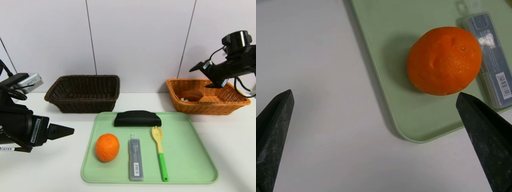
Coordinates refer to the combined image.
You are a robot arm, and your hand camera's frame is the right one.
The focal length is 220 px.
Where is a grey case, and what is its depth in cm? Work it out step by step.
Location: (494, 58)
Endpoints: (474, 14), (508, 106)
Size in the image = √((508 − 474)² + (106 − 14)²) = 98 px
True size ≈ 12.5 cm
Distance from the camera = focal length × true size / size in the image = 220 × 12.5 / 98 = 28.1 cm
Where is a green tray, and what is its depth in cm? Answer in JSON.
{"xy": [385, 33], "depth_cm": 27.6}
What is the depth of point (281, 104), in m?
0.105
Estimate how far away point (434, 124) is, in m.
0.277
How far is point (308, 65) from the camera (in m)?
0.262
